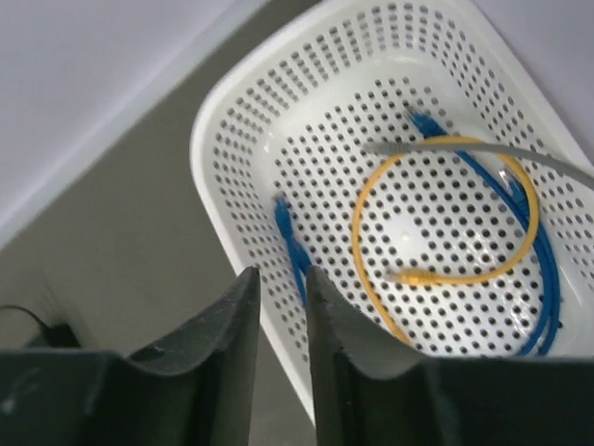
<question>From the camera, how far is pixel 83,116 (cm)? Format: JSON</question>
<answer>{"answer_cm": 43.8}</answer>
<question>If I'm looking through this camera, how far away is pixel 5,331 (cm)? Format: JSON</question>
<answer>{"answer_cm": 50.6}</answer>
<question>From this vantage point, how far off is pixel 512,292 (cm)? Format: JSON</question>
<answer>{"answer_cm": 33.6}</answer>
<question>I want to know how far pixel 311,404 is from the camera. (in cm) Format: JSON</question>
<answer>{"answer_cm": 29.6}</answer>
<question>What's the 3D distance pixel 512,292 to pixel 12,93 (cm)? Format: JSON</question>
<answer>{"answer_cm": 47.0}</answer>
<question>What's the 3D distance pixel 294,181 to pixel 341,255 (cm)? Format: JSON</question>
<answer>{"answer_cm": 8.3}</answer>
<question>Need depth of pixel 341,255 from the camera. (in cm) Format: JSON</question>
<answer>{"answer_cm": 37.8}</answer>
